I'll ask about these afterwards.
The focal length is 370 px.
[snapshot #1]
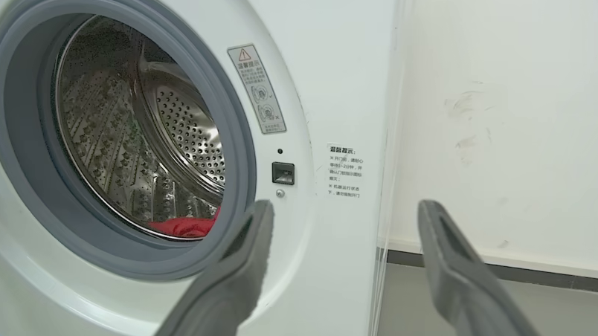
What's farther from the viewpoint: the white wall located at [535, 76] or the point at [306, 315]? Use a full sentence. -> Of the white wall located at [535, 76] and the point at [306, 315], the more distant from the viewpoint is the white wall located at [535, 76].
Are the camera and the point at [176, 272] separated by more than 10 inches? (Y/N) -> Y
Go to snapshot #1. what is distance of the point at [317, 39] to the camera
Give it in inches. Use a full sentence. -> In camera coordinates, the point at [317, 39] has a depth of 11.8 inches.
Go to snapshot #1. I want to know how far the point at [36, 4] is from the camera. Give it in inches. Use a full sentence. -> The distance from the camera to the point at [36, 4] is 15.5 inches.
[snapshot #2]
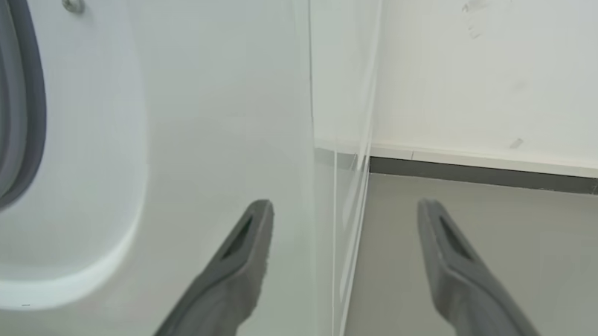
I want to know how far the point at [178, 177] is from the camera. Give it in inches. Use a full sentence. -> Measured from the camera, the point at [178, 177] is 7.1 inches away.
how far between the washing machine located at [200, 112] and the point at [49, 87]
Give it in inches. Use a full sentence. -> The Euclidean distance from the washing machine located at [200, 112] to the point at [49, 87] measures 3.8 inches.
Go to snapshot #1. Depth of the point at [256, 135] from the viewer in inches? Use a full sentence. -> The z-distance from the camera to the point at [256, 135] is 14.5 inches.
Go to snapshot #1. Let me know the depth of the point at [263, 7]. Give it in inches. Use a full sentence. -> The point at [263, 7] appears at a camera distance of 12.0 inches.
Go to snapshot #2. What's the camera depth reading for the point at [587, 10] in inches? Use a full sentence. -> The z-distance from the camera to the point at [587, 10] is 23.1 inches.
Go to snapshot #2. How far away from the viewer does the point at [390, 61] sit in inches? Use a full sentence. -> Looking through the camera, the point at [390, 61] is about 28.6 inches away.
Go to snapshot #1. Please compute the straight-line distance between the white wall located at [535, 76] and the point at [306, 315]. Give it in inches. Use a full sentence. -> The point at [306, 315] lies at a distance from the white wall located at [535, 76] of about 29.4 inches.
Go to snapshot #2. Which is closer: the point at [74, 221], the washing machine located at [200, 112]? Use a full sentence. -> Comparing the point at [74, 221] with the washing machine located at [200, 112], the nearer to the camera is the washing machine located at [200, 112].
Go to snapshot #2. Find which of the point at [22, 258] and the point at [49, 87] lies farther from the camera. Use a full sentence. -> From the camera's viewpoint, the farther of the point at [22, 258] and the point at [49, 87] is the point at [22, 258].
